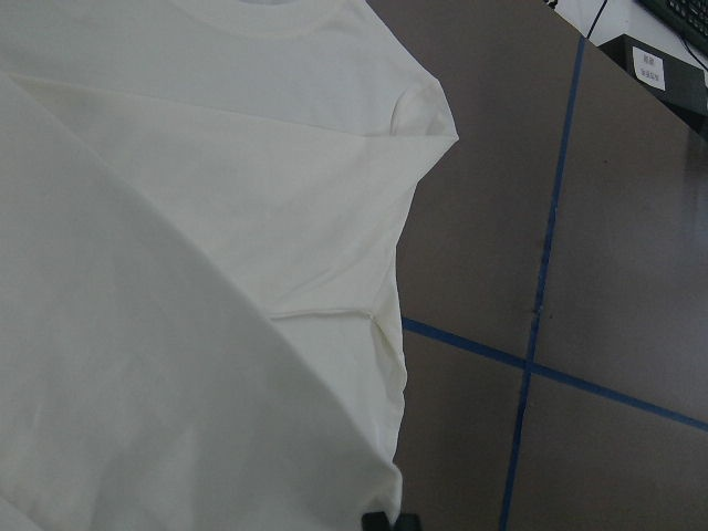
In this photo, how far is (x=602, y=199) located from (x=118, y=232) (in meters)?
0.542

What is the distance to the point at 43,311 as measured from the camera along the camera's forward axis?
0.236m

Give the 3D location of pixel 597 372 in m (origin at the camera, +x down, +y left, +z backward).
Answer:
(0.115, -0.269, -0.569)

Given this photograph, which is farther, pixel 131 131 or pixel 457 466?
pixel 457 466

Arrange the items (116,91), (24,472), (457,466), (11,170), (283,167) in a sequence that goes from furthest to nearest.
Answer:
(457,466)
(283,167)
(116,91)
(11,170)
(24,472)

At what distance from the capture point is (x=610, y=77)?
0.632 metres

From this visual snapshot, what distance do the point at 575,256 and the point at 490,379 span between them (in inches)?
7.31

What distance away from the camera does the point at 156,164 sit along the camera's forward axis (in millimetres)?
343

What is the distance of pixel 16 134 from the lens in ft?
0.828

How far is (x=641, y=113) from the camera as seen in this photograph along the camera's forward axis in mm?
663

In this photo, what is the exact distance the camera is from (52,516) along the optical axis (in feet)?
0.730

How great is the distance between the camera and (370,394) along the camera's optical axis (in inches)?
16.18

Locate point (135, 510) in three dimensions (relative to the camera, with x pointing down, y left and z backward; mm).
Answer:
(106, 95, -224)

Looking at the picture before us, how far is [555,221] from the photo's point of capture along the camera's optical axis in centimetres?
55.5

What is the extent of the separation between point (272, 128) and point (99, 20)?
0.430ft

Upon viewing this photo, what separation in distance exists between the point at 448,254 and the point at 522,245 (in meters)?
0.101

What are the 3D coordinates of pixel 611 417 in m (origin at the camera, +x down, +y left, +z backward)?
(0.167, -0.287, -0.576)

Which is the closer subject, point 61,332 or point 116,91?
point 61,332

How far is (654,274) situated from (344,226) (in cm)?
45.0

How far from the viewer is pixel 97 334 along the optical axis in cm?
23.7

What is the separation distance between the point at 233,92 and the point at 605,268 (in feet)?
1.491

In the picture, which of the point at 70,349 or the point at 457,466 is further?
the point at 457,466

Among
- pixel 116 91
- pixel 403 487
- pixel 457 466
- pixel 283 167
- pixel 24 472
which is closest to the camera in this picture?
pixel 24 472
